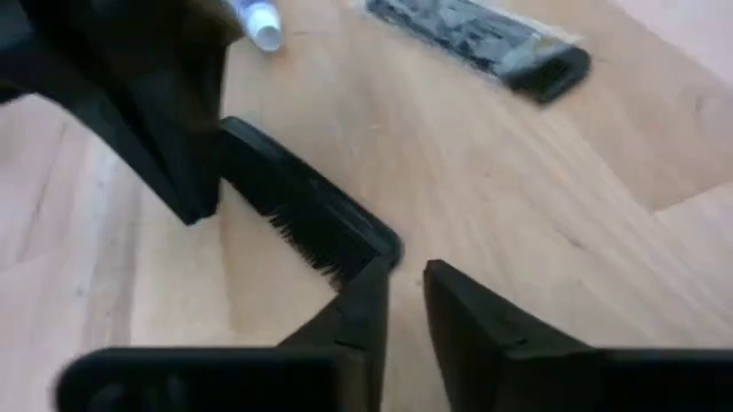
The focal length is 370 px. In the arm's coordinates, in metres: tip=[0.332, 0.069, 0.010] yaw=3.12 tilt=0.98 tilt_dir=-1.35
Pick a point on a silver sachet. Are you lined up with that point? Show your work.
Silver sachet: at (475, 37)
Going straight down, the gripper lands at: (416, 288)
Error right in the image ≈ 0.038 m
Error up in the image ≈ 0.116 m
Image right, in the arm's axes = (cos(yaw), sin(yaw)) = (cos(3.12), sin(3.12)) = (-1.000, 0.022)
Image up, in the arm's axes = (-sin(yaw), cos(yaw)) = (-0.022, -1.000)
Move = error right × image right + error up × image up = 0.038 × (-1.000, 0.022) + 0.116 × (-0.022, -1.000) = (-0.041, -0.115) m
Target = tip + move = (0.332, 0.069) + (-0.041, -0.115) = (0.291, -0.046) m
Distance to move = √((-0.041)² + (-0.115)²) = 0.122 m
Lined up (within 0.02 m)? 0.122 ≥ 0.02, so no
